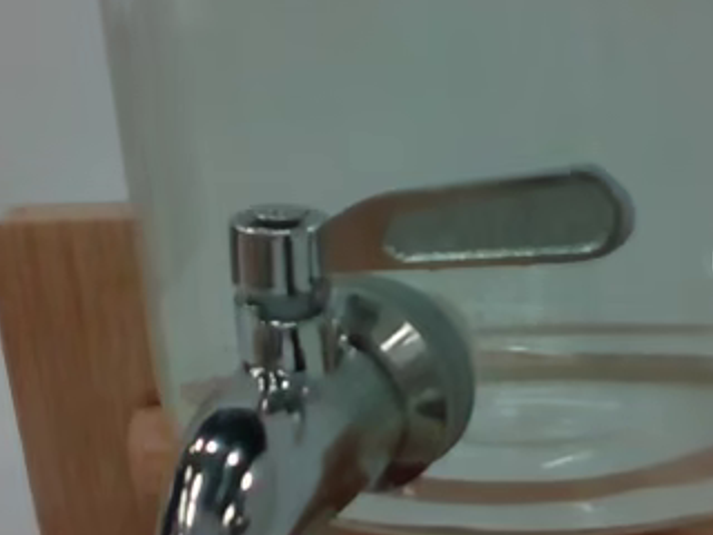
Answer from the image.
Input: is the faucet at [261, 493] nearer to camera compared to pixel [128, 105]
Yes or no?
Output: Yes
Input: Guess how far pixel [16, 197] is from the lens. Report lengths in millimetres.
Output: ~721 millimetres
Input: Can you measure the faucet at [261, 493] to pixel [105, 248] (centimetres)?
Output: ~11.3 centimetres
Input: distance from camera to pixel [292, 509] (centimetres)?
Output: ~18.3 centimetres
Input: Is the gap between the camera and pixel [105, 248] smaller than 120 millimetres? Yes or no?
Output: No
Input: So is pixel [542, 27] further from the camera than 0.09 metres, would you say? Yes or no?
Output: Yes
